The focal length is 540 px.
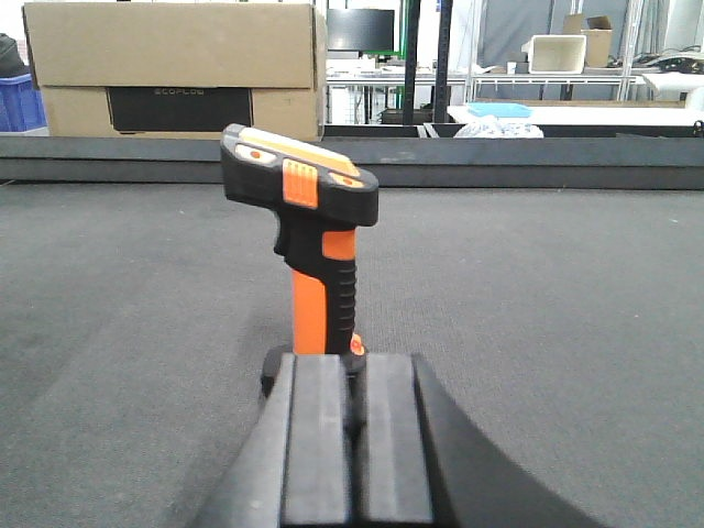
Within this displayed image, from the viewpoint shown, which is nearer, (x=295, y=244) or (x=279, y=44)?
(x=295, y=244)

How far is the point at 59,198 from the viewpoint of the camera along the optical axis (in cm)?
90.2

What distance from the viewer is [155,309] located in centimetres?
52.2

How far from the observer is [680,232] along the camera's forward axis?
29.06 inches

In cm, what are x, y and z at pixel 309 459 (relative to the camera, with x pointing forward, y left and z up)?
(8.5, 0.7, -3.3)

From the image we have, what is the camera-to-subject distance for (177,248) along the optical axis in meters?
0.68

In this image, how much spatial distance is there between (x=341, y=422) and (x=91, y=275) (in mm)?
580

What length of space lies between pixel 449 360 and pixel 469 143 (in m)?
0.60

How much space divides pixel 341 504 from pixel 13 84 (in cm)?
203.0

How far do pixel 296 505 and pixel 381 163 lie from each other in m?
0.92

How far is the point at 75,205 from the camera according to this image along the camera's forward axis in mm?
865

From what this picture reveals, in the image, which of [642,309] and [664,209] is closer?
[642,309]

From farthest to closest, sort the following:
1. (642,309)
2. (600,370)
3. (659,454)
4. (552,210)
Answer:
(552,210), (642,309), (600,370), (659,454)

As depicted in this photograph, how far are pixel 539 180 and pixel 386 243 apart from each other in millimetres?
407

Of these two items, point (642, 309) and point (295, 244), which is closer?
point (295, 244)

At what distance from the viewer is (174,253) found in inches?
26.10

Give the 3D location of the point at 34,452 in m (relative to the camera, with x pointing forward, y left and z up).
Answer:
(0.337, 0.196, -0.126)

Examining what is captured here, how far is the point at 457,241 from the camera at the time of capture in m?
0.71

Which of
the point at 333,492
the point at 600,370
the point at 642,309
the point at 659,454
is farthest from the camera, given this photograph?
the point at 642,309

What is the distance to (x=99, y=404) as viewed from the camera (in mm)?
384

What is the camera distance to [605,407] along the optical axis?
1.255 ft

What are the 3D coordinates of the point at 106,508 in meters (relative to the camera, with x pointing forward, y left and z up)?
(0.296, 0.134, -0.141)
